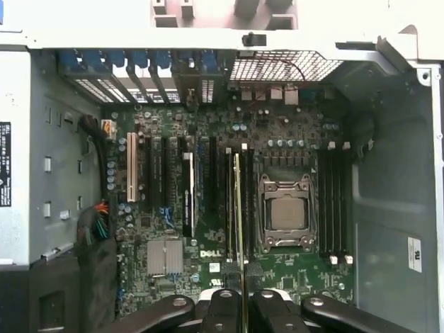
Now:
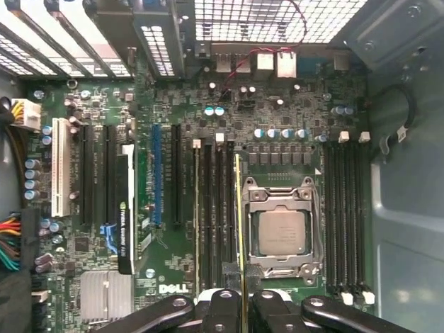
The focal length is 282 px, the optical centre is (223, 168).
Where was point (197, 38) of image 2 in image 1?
[230, 79]
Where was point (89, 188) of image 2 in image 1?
[152, 182]
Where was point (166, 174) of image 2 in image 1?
[204, 172]
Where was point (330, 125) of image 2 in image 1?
[322, 136]
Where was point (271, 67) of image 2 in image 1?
[280, 97]
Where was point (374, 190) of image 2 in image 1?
[353, 184]
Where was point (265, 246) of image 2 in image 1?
[275, 223]
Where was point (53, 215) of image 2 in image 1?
[128, 200]
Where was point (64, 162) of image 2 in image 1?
[134, 163]
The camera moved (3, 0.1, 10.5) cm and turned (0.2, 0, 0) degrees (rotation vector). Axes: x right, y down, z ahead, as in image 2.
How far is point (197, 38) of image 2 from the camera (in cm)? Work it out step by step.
In image 1: (230, 79)
Lens distortion: small
Corrected for the turn = (230, 79) rotated by (-0.2, 0, 0) degrees = (230, 80)
Disparity in y = 80 − 38 = 42 px
Pixels from centre = 80 − 168 = -88 px
Depth = (focal length × move down − pixels from centre × move ahead) ÷ disparity = (282 × 0.1 − (-88) × 10.5) ÷ 42 = (28.2 − (-924)) ÷ 42 = 952.2 ÷ 42 = 22.7 cm
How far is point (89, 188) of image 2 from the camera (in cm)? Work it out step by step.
In image 1: (152, 182)
Lens distortion: small
Corrected for the turn = (152, 182) rotated by (-0.2, 0, 0) degrees = (152, 183)
Disparity in x = 152 − 89 = 63 px
Pixels from centre = 152 − 223 = -71 px
Depth = (focal length × move right − pixels from centre × move ahead) ÷ disparity = (282 × 3 − (-71) × 10.5) ÷ 63 = (846 − (-745.5)) ÷ 63 = 1591.5 ÷ 63 = 25.3 cm
